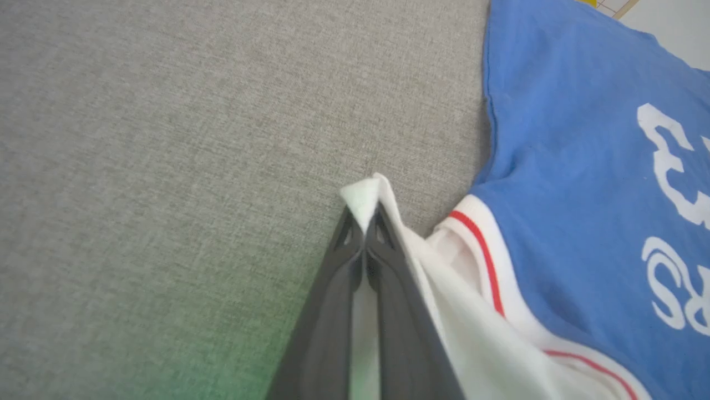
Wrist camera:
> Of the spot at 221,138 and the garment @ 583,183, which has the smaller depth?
The spot at 221,138.
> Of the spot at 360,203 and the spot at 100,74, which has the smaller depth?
The spot at 360,203.
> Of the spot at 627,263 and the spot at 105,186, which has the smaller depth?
The spot at 105,186.
